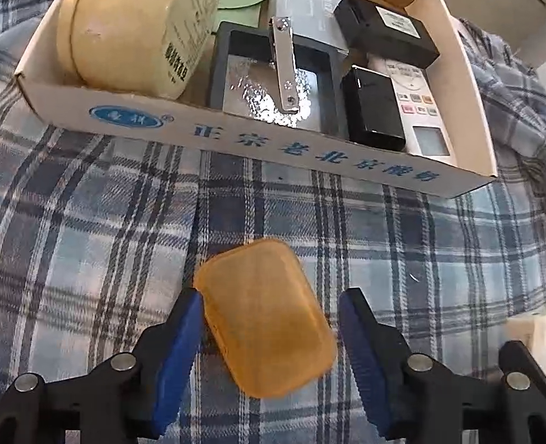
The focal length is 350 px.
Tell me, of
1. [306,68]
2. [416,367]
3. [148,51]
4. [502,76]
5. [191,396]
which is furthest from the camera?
[502,76]

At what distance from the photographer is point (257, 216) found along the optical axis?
155 millimetres

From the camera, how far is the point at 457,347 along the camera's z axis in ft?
0.56

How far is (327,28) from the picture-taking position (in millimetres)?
180

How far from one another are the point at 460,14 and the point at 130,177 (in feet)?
4.43

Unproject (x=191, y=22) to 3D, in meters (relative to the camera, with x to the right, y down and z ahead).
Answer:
(-0.033, -0.080, 0.120)

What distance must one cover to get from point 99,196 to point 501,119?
0.924 feet

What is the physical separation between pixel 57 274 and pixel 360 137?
0.15 meters

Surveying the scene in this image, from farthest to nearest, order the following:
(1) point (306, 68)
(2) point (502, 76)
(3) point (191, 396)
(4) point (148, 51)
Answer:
1. (2) point (502, 76)
2. (1) point (306, 68)
3. (3) point (191, 396)
4. (4) point (148, 51)

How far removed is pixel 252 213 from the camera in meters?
0.15

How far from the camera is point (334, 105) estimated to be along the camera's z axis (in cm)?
16.5

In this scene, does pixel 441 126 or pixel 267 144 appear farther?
pixel 441 126

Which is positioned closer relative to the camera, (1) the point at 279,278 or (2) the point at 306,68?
(1) the point at 279,278

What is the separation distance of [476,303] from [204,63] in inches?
8.28

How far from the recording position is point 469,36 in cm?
30.7

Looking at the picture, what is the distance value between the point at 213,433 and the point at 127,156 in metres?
0.12

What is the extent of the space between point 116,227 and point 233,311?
59 millimetres

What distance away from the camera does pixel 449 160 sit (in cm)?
18.6

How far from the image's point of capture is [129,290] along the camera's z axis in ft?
0.42

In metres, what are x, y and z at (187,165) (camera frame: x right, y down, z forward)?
(-0.039, -0.025, 0.150)

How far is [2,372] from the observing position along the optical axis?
0.10 metres

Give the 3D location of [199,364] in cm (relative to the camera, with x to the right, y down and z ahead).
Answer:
(-3.0, 5.8, 12.8)

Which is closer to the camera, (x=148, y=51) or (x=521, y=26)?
(x=148, y=51)
